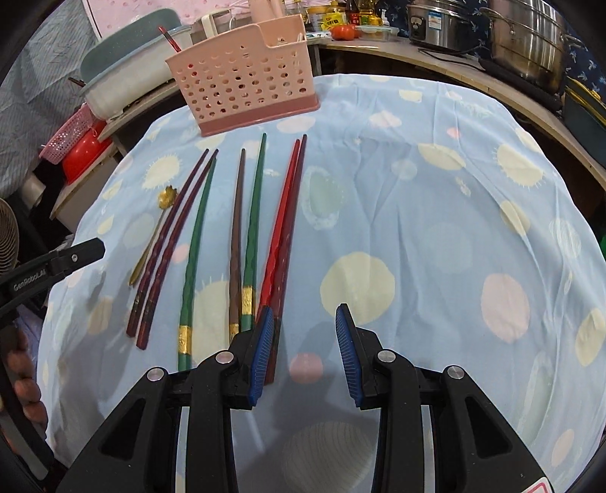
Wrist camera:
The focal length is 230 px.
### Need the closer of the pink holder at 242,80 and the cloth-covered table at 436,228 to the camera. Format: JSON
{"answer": "cloth-covered table"}

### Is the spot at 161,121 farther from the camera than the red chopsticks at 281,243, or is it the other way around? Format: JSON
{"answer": "spot at 161,121"}

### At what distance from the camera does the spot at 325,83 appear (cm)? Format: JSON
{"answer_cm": 31.6}

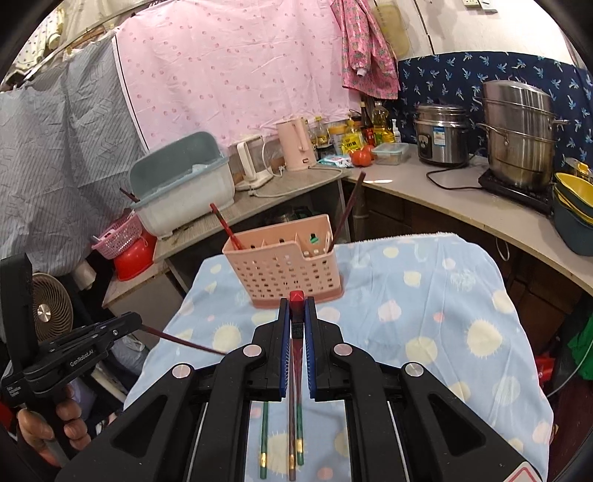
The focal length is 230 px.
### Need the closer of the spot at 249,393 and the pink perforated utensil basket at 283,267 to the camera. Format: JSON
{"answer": "spot at 249,393"}

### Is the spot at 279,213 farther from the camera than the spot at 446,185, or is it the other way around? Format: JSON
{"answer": "spot at 279,213"}

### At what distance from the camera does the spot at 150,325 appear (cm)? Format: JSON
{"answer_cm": 79.2}

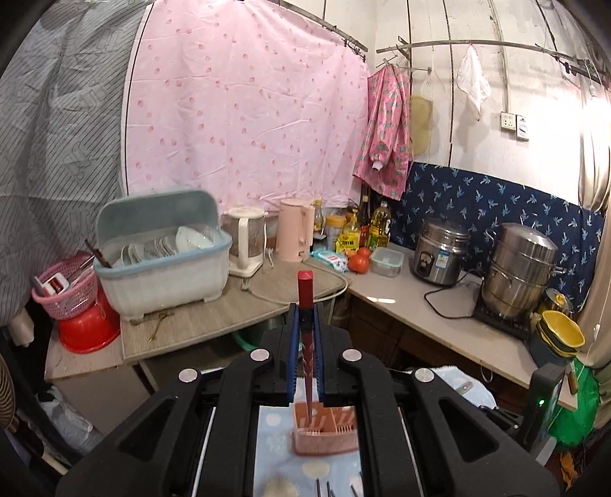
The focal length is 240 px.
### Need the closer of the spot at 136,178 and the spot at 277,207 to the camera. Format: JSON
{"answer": "spot at 136,178"}

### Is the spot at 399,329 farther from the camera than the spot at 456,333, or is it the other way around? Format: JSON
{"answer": "spot at 399,329"}

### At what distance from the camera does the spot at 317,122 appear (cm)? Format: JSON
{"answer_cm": 100.9}

